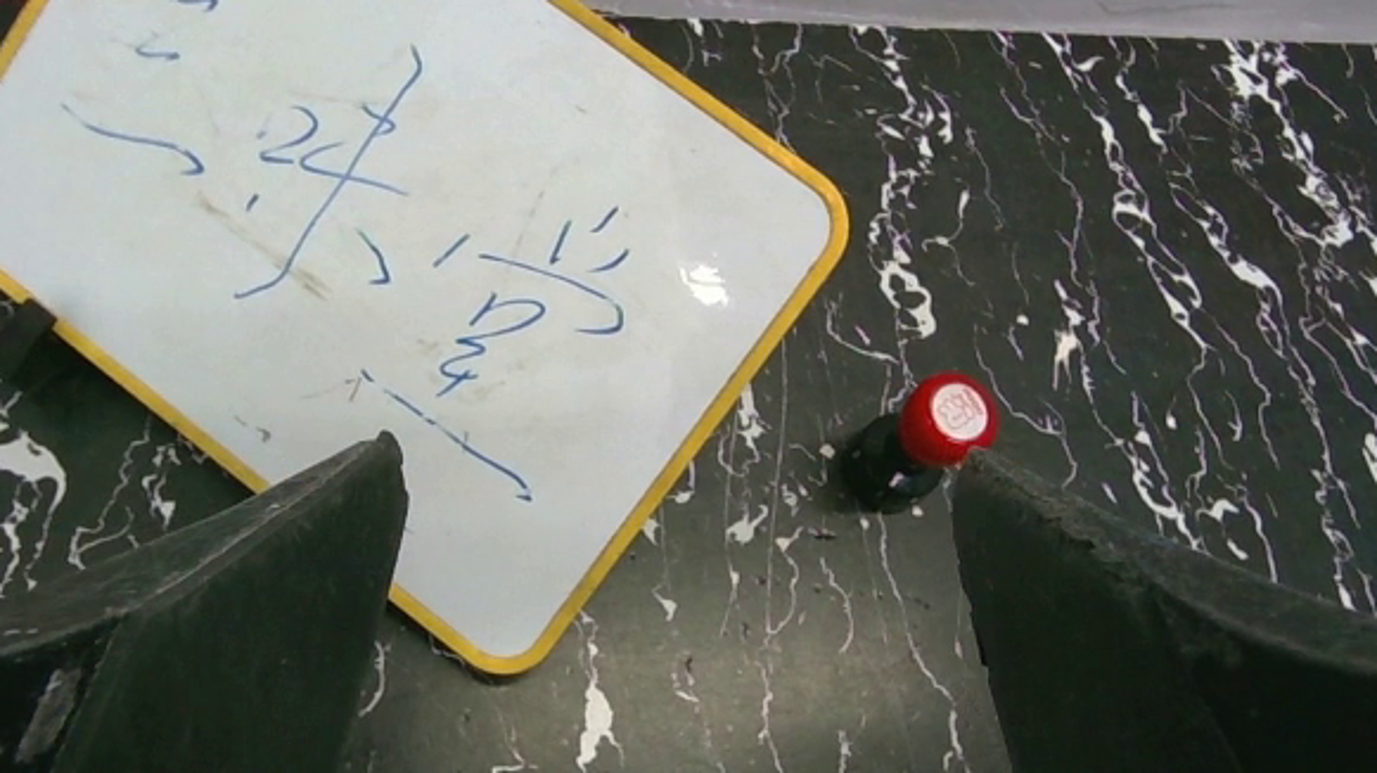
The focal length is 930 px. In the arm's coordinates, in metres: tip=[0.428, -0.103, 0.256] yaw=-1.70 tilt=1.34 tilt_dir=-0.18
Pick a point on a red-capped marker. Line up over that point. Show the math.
Red-capped marker: at (899, 458)
Spot straight below the gripper: (541, 673)
Gap right in the picture ≈ 0.139 m
Gap up in the picture ≈ 0.087 m
Picture right, in the arm's axes = (cos(yaw), sin(yaw)) = (cos(-1.70), sin(-1.70)) = (-0.129, -0.992)
Picture up, in the arm's axes = (-sin(yaw), cos(yaw)) = (0.992, -0.129)
Move = gap right * picture right + gap up * picture up = 0.139 * (-0.129, -0.992) + 0.087 * (0.992, -0.129) = (0.068, -0.149) m
Target = tip + move = (0.428, -0.103) + (0.068, -0.149) = (0.496, -0.252) m
Distance to move = sqrt(0.068^2 + (-0.149)^2) = 0.164 m
Already lined up (within 0.02 m)? 0.164 >= 0.02, so no
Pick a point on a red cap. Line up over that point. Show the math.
Red cap: at (951, 418)
Spot straight below the gripper: (541, 673)
Gap right in the picture ≈ 0.142 m
Gap up in the picture ≈ 0.088 m
Picture right, in the arm's axes = (cos(yaw), sin(yaw)) = (cos(-1.70), sin(-1.70)) = (-0.129, -0.992)
Picture up, in the arm's axes = (-sin(yaw), cos(yaw)) = (0.992, -0.129)
Move = gap right * picture right + gap up * picture up = 0.142 * (-0.129, -0.992) + 0.088 * (0.992, -0.129) = (0.069, -0.152) m
Target = tip + move = (0.428, -0.103) + (0.069, -0.152) = (0.497, -0.255) m
Distance to move = sqrt(0.069^2 + (-0.152)^2) = 0.167 m
Already lined up (within 0.02 m)? 0.167 >= 0.02, so no
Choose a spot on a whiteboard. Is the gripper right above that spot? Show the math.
Whiteboard: at (318, 169)
Spot straight below the gripper: (541, 673)
Gap right in the picture ≈ -0.099 m
Gap up in the picture ≈ 0.156 m
Picture right, in the arm's axes = (cos(yaw), sin(yaw)) = (cos(-1.70), sin(-1.70)) = (-0.129, -0.992)
Picture up, in the arm's axes = (-sin(yaw), cos(yaw)) = (0.992, -0.129)
Move = gap right * picture right + gap up * picture up = -0.099 * (-0.129, -0.992) + 0.156 * (0.992, -0.129) = (0.168, 0.078) m
Target = tip + move = (0.428, -0.103) + (0.168, 0.078) = (0.596, -0.025) m
Distance to move = sqrt(0.168^2 + 0.078^2) = 0.185 m
Lined up (within 0.02 m)? 0.185 >= 0.02, so no
